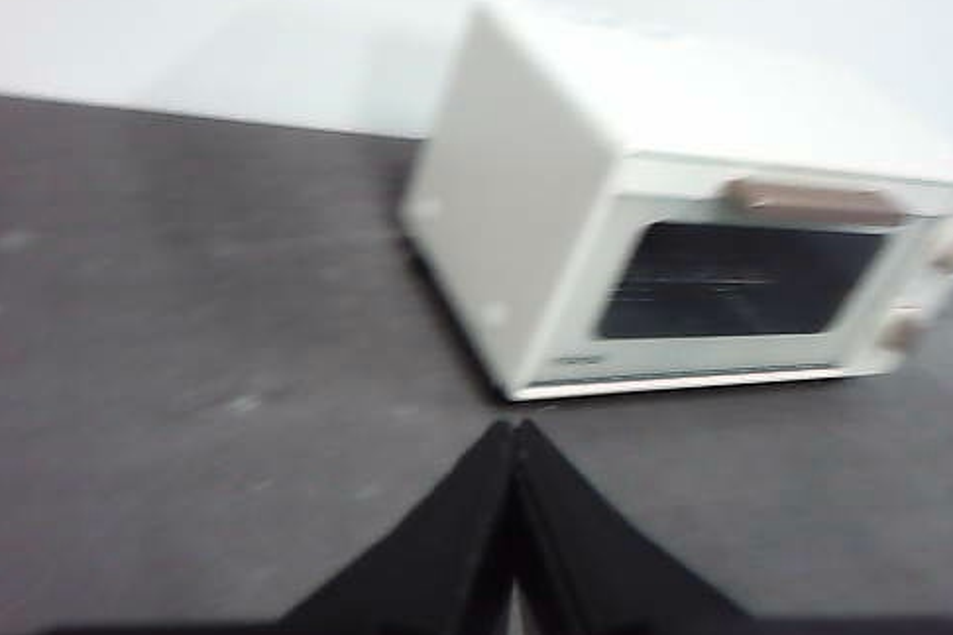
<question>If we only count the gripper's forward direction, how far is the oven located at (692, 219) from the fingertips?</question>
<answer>37 centimetres.</answer>
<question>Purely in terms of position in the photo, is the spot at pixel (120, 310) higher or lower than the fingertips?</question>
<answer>Higher.</answer>
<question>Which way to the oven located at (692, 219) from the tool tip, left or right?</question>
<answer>Right.</answer>
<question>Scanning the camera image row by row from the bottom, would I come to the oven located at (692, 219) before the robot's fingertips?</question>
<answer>No.</answer>
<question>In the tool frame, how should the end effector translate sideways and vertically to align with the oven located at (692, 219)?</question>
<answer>Right by 10 centimetres, down by 8 centimetres.</answer>
